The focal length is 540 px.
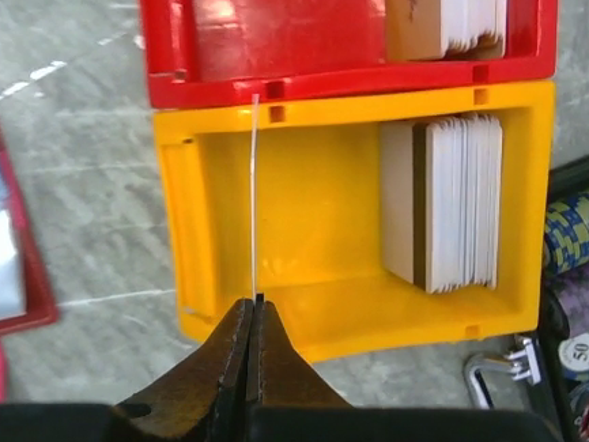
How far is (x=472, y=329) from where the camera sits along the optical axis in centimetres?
26.1

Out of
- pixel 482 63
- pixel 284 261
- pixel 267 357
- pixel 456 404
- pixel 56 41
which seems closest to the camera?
pixel 267 357

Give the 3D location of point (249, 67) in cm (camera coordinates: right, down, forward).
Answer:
(-2.4, -8.2, 29.0)

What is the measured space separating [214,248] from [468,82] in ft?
0.466

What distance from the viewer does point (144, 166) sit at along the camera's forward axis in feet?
0.975

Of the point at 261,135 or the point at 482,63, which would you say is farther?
the point at 261,135

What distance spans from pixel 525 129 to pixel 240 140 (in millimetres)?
144

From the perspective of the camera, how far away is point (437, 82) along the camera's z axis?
232 millimetres

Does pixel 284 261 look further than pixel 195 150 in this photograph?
Yes

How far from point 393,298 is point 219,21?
17.4 centimetres

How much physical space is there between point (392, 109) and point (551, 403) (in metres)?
0.220

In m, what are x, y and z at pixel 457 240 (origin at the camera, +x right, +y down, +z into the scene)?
(0.082, 0.010, 0.273)

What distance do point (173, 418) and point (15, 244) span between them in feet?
0.830

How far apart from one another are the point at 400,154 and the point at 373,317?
0.088m

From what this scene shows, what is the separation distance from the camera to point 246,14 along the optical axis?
285mm

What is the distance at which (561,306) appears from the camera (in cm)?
30.7

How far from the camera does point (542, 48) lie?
236mm

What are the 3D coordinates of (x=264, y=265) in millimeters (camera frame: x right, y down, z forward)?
(-18, 27, 316)

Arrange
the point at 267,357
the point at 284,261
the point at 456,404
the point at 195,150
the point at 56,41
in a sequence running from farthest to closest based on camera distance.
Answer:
the point at 456,404, the point at 284,261, the point at 56,41, the point at 195,150, the point at 267,357

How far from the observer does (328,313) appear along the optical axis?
28.3 cm

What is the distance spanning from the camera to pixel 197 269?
271mm

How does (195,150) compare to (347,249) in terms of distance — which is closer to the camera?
(195,150)

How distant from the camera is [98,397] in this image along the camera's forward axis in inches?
12.68
